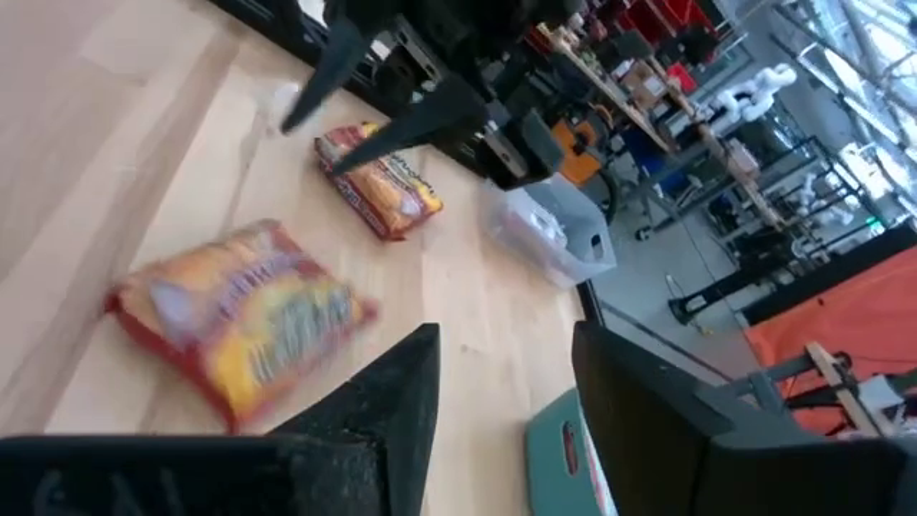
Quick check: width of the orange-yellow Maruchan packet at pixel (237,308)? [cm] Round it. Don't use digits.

Eleven centimetres

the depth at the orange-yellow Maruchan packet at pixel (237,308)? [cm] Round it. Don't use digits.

Twenty-eight centimetres

